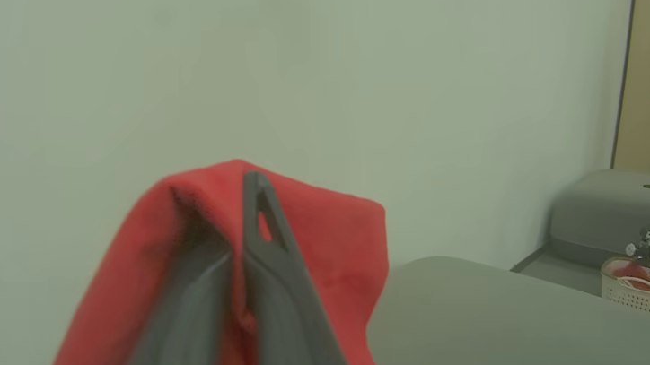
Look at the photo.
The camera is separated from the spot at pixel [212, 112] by 57.7 centimetres.
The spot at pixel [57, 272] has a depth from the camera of 46.2 centimetres.
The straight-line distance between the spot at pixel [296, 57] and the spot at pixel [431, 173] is 48.0 centimetres.
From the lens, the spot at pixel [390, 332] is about 63.2 centimetres away.
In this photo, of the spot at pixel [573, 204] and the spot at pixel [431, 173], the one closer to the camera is the spot at pixel [431, 173].
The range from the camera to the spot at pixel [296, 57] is 67.4 centimetres.
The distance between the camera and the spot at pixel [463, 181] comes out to 114.3 centimetres.
